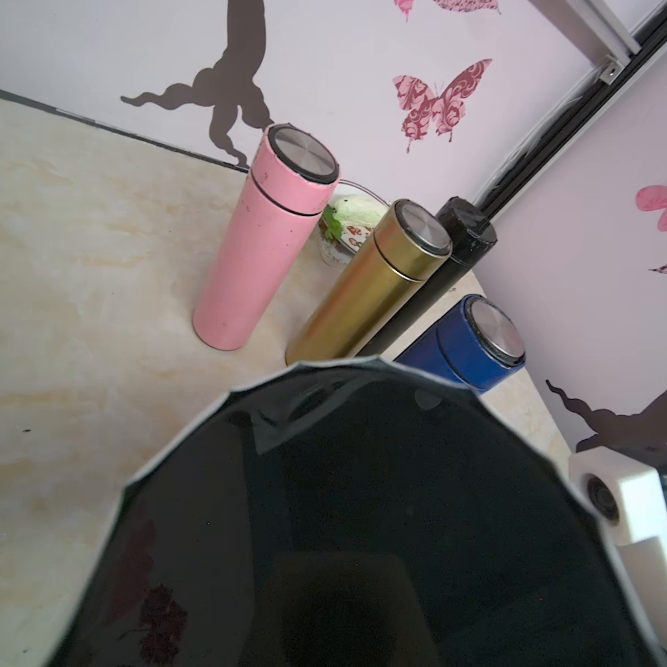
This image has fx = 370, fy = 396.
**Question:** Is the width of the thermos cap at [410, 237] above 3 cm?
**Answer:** Yes

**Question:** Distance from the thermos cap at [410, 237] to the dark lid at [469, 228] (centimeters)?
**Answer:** 9.5 cm

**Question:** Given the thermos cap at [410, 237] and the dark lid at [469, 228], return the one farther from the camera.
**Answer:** The dark lid

